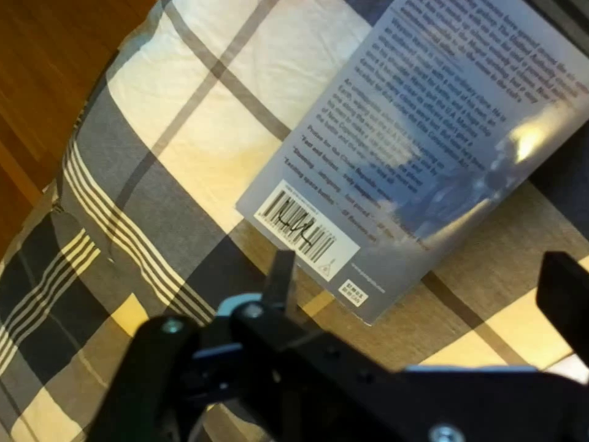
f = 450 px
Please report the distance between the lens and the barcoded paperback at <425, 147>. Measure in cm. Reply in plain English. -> The barcoded paperback at <425, 147> has a depth from the camera of 22.3 centimetres.
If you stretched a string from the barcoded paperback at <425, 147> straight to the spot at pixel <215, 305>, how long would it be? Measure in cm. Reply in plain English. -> The real-world distance between the barcoded paperback at <425, 147> and the spot at pixel <215, 305> is approximately 19.6 centimetres.
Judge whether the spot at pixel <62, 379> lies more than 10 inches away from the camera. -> Yes
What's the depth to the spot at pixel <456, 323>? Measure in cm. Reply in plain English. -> In camera coordinates, the spot at pixel <456, 323> has a depth of 27.1 centimetres.
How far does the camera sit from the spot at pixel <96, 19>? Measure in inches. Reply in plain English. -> From the viewpoint of this photo, the spot at pixel <96, 19> is 51.2 inches away.
